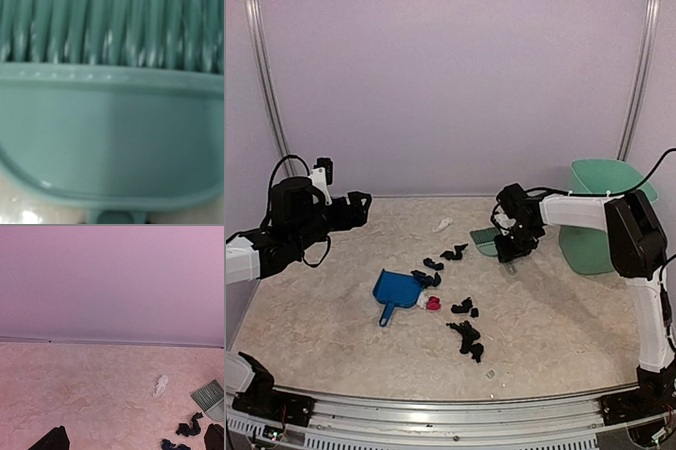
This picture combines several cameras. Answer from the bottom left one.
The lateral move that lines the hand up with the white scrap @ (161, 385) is 6.9 centimeters to the right.
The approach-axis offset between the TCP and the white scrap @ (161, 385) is 29.8 centimeters.
